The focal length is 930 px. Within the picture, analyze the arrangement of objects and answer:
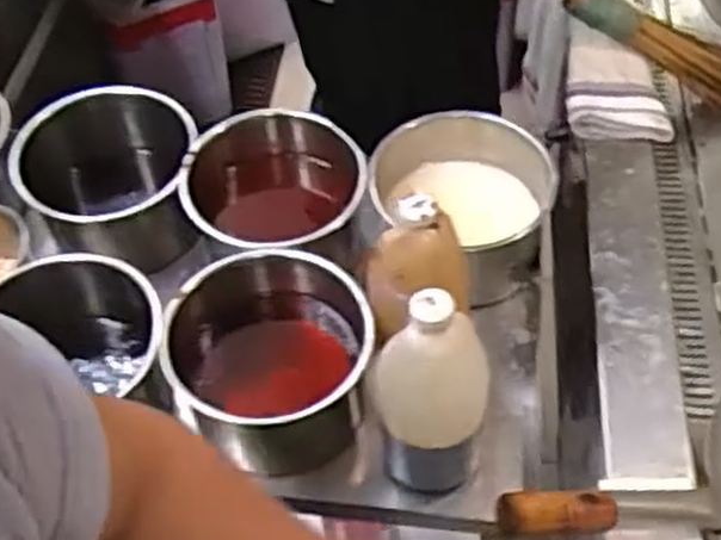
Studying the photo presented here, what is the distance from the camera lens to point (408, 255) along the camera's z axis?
75.8cm

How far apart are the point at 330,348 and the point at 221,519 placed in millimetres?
392

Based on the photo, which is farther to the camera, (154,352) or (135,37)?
(135,37)

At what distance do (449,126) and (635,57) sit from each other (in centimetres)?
36.3

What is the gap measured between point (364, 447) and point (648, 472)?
25.4 cm

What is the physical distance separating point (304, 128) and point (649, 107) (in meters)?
0.420

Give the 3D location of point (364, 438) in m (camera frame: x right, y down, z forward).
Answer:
(0.004, 0.155, 0.865)

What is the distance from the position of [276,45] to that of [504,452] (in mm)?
1658

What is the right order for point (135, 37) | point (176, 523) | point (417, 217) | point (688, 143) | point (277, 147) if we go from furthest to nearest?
point (135, 37) → point (688, 143) → point (277, 147) → point (417, 217) → point (176, 523)

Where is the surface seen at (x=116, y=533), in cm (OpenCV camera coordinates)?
(-12.7, 13.8, 49.5)

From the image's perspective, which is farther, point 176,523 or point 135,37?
point 135,37

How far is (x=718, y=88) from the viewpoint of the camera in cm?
120.0

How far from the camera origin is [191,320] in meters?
0.804

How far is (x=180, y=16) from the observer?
6.214 feet

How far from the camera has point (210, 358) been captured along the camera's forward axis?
0.845m

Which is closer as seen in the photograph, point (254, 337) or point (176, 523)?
point (176, 523)

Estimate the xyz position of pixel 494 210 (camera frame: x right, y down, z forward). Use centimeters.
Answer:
(14.7, -6.5, 101.6)

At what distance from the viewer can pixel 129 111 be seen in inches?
39.55

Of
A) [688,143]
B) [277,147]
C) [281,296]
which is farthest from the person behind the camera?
[688,143]

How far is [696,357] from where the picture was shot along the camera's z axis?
3.249 ft

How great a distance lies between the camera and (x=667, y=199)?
3.516 ft

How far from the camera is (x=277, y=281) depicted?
87.1 cm

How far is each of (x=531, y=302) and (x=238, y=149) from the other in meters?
0.351
